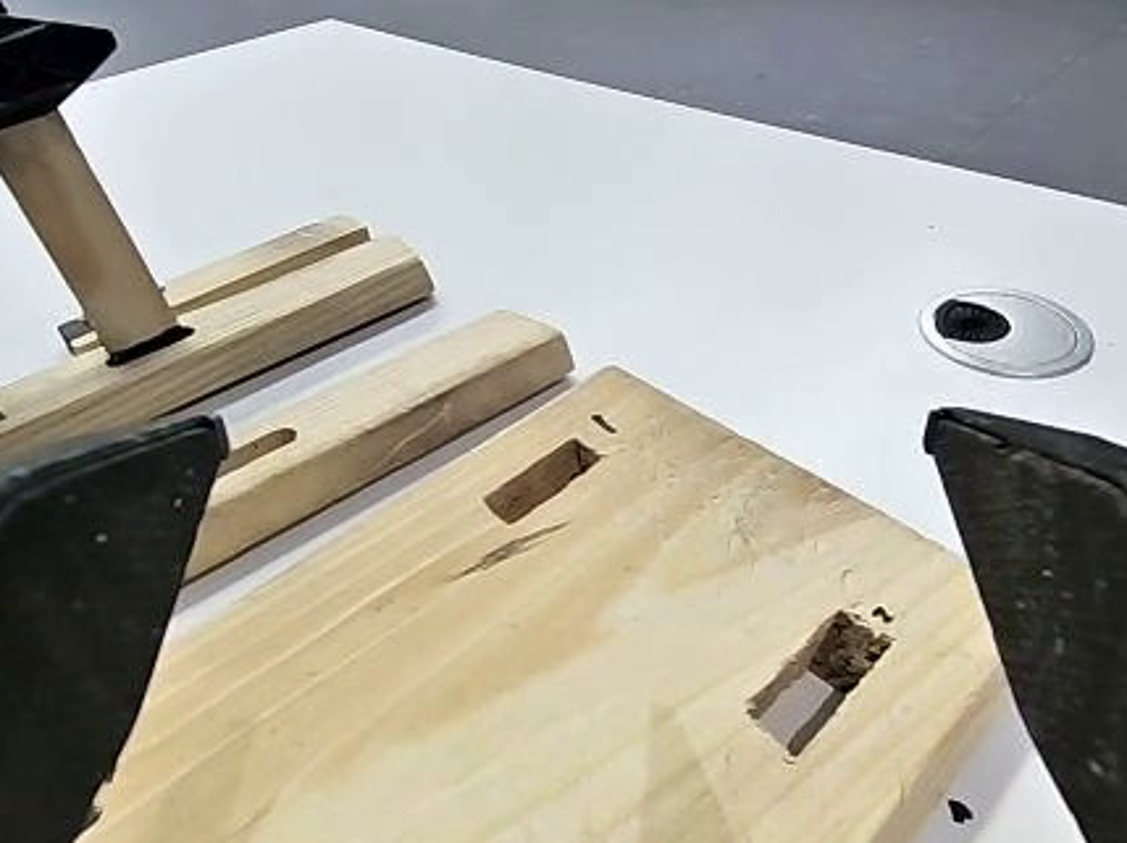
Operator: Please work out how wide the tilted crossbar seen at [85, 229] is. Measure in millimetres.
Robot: about 25 mm
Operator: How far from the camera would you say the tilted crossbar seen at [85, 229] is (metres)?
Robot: about 0.270 m
